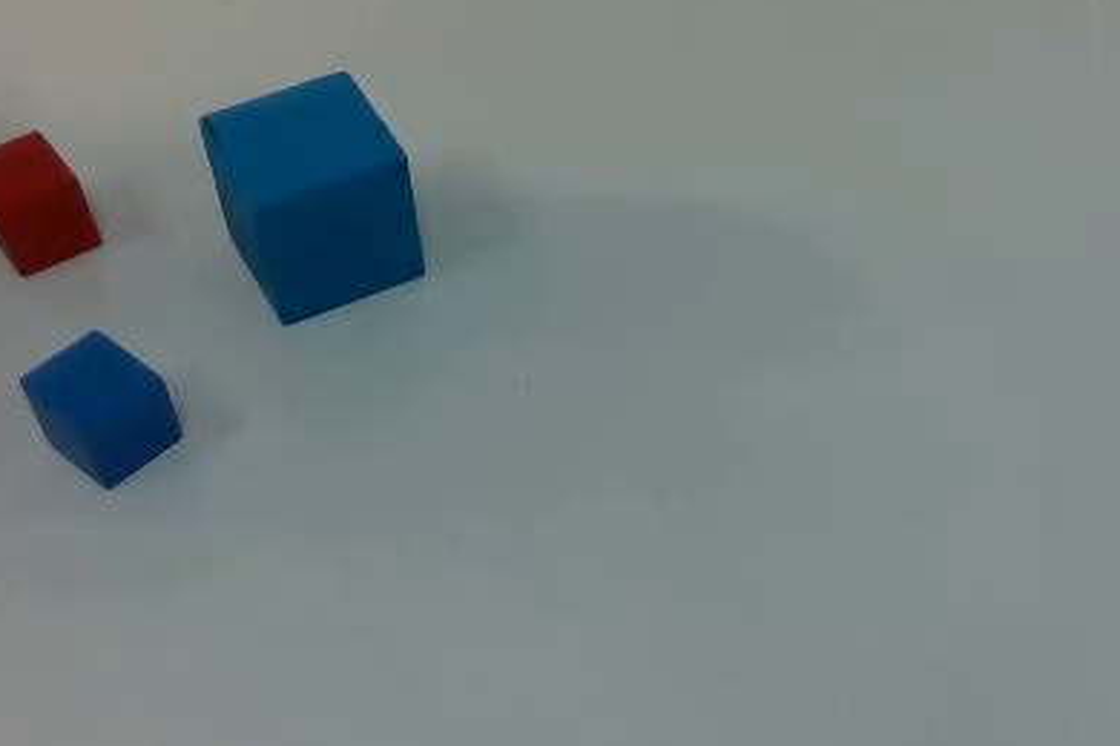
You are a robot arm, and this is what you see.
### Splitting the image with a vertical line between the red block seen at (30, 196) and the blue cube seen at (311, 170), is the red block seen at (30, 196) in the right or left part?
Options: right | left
left

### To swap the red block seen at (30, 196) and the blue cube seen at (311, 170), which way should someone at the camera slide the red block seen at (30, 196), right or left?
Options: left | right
right

